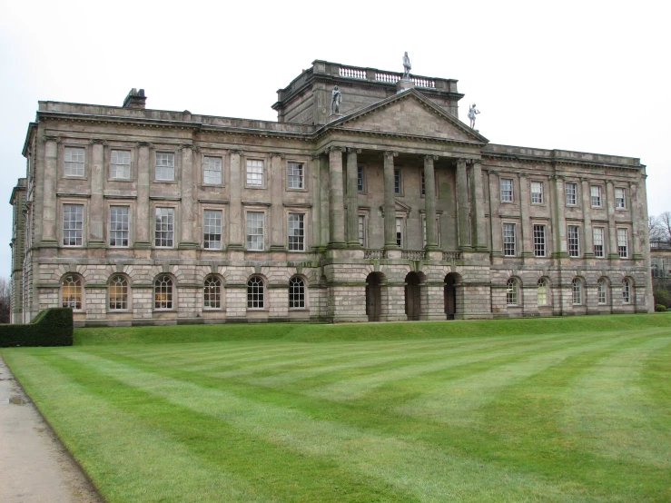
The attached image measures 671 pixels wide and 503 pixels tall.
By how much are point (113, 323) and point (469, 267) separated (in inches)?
991

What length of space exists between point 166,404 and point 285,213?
34.8 metres

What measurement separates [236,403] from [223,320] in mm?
32092

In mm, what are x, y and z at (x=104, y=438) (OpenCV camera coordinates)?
(-3841, 3123, 11461)

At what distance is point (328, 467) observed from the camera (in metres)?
9.49

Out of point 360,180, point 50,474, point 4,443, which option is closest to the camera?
point 50,474

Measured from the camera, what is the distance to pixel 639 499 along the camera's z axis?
26.5 feet

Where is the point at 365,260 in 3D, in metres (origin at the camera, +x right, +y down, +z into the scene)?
(2.05, 0.59, 47.12)

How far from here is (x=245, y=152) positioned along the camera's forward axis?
47.9 metres

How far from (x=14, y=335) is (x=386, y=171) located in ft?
84.7

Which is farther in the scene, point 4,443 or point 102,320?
point 102,320

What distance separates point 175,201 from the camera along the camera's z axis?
45.5 metres

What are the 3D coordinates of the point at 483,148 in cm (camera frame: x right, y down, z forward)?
(1198, -834, 5572)

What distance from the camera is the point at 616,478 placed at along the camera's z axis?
8.84 m

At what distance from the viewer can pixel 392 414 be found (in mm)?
12898

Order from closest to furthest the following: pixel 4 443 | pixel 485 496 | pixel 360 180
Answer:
pixel 485 496 → pixel 4 443 → pixel 360 180

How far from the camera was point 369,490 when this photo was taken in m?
8.49

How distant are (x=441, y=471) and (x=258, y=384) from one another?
28.6ft

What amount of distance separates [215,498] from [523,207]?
172 ft

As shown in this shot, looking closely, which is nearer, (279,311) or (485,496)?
(485,496)

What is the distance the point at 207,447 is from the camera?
10.7m

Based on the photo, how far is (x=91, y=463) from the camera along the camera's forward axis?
10.0 m

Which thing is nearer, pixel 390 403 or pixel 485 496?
pixel 485 496
